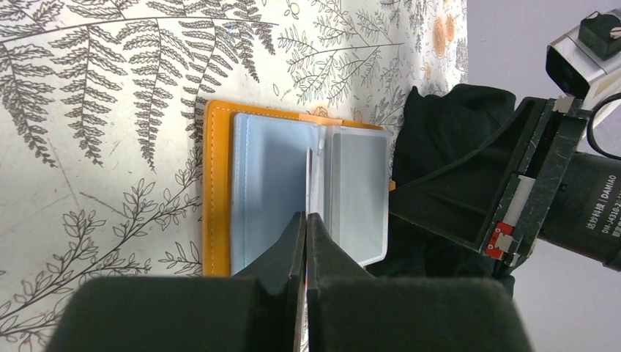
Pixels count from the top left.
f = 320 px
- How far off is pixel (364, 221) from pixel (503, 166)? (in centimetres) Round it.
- 9 centimetres
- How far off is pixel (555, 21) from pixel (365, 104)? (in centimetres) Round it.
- 35 centimetres
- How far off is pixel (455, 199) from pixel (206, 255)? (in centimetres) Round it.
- 16 centimetres
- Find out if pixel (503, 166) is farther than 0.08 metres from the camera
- Yes
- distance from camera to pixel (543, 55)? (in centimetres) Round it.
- 42 centimetres
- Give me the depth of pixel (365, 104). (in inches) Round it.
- 9 inches
